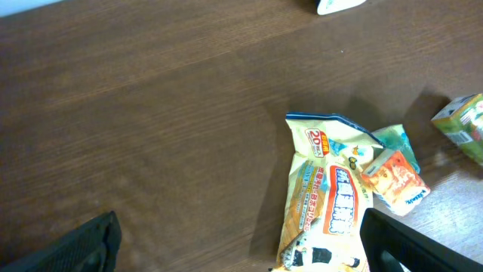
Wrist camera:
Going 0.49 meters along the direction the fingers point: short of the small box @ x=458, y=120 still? no
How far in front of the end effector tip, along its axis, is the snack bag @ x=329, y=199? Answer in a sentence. Measured along the approach axis, the fingertips are short of the snack bag @ x=329, y=199 by 0.160 meters.
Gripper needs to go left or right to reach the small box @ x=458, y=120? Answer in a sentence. Horizontally, the small box @ x=458, y=120 is offset from the gripper to the right.
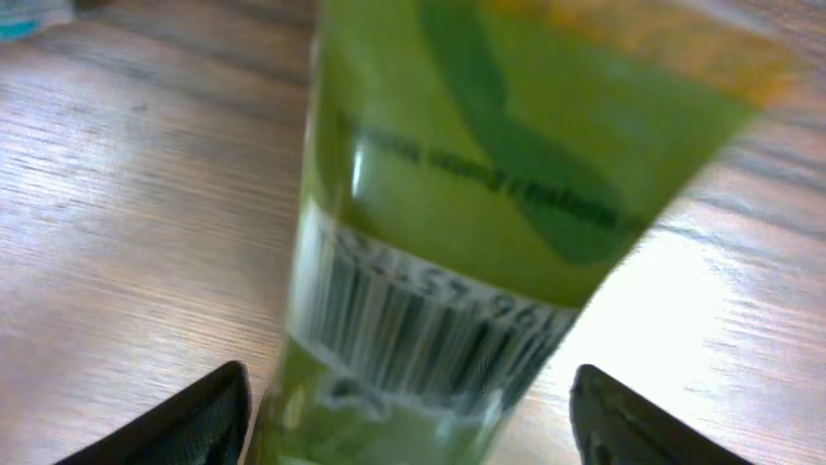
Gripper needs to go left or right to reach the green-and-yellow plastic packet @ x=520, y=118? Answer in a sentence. Horizontally, the green-and-yellow plastic packet @ x=520, y=118 is offset from the gripper to the right.
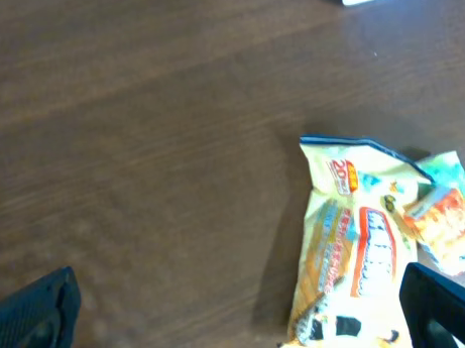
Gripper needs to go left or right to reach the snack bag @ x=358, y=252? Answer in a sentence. Horizontally, the snack bag @ x=358, y=252 is offset from the gripper to the right.
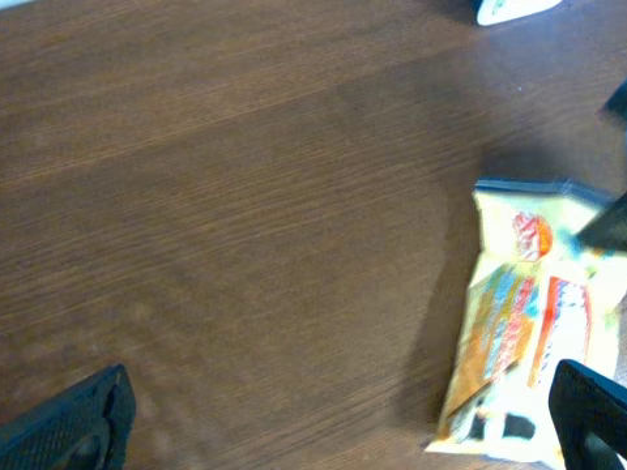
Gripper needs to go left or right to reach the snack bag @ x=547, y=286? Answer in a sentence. Horizontally, the snack bag is offset from the gripper to the right.
